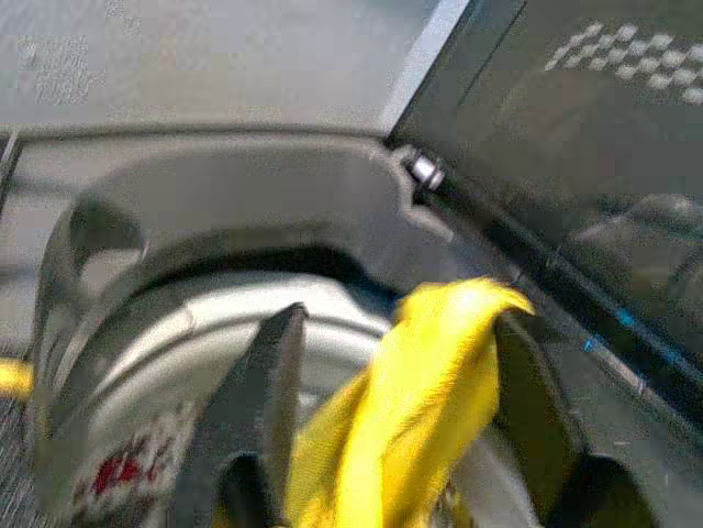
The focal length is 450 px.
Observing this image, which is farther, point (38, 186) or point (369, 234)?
point (369, 234)

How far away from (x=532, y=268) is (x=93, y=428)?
315 mm

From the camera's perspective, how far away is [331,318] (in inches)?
14.87

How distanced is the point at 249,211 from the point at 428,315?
222 mm

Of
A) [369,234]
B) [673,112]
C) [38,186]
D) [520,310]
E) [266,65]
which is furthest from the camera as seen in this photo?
[266,65]

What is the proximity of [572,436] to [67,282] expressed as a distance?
0.204 metres

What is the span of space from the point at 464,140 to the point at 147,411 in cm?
30.9

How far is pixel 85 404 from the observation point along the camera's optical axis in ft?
0.939

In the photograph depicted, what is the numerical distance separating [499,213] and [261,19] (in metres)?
0.266

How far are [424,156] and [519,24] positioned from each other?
0.110 meters

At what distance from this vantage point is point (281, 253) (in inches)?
13.64

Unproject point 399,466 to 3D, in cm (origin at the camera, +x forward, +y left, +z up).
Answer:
(10.9, -1.2, -5.1)

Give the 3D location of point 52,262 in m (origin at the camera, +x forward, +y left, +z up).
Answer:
(0.185, 0.125, -0.001)

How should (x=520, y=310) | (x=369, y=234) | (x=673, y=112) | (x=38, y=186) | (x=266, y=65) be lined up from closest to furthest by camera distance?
(x=520, y=310) → (x=38, y=186) → (x=673, y=112) → (x=369, y=234) → (x=266, y=65)

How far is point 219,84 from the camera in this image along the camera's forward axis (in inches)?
15.96

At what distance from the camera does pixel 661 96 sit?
25.6 cm

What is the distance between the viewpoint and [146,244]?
251 mm

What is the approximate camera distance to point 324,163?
1.047ft

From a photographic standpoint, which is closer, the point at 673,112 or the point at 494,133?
the point at 673,112

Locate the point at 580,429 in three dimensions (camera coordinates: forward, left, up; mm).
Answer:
(67, -35, -26)

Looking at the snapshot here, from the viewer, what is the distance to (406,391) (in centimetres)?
10.2

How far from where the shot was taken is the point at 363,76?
493mm

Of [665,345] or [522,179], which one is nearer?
[665,345]
